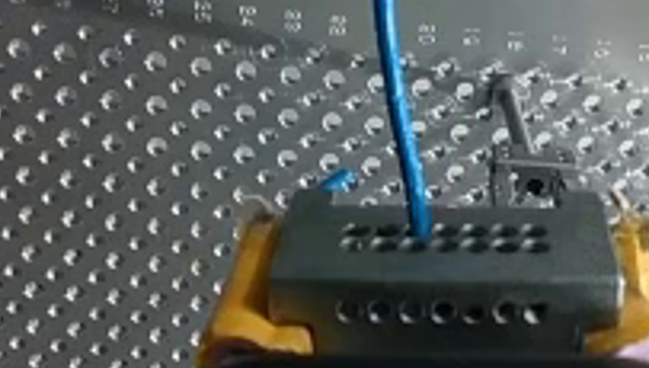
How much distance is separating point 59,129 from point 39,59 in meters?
0.03

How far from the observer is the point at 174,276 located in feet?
1.59

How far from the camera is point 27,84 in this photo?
45.6cm

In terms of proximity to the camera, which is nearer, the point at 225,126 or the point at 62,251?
the point at 225,126

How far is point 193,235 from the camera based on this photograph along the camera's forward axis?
477 mm

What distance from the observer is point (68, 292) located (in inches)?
19.46

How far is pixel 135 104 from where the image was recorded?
0.45 metres

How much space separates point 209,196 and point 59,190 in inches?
2.77

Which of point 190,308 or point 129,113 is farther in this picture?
point 190,308

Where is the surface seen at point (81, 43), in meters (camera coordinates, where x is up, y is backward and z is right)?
(0.063, -0.446, -0.107)

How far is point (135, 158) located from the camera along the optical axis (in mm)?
465

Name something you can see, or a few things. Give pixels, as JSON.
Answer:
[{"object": "grey connector", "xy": [439, 283]}, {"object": "blue cable", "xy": [391, 8]}]

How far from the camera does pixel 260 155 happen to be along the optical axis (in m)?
0.46

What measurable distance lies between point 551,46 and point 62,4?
217 millimetres

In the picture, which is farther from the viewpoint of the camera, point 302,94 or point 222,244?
point 222,244

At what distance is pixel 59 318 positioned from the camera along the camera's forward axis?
1.639 feet

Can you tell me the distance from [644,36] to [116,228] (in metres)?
0.27

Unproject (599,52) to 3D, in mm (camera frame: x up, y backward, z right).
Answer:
(60, -424, 124)
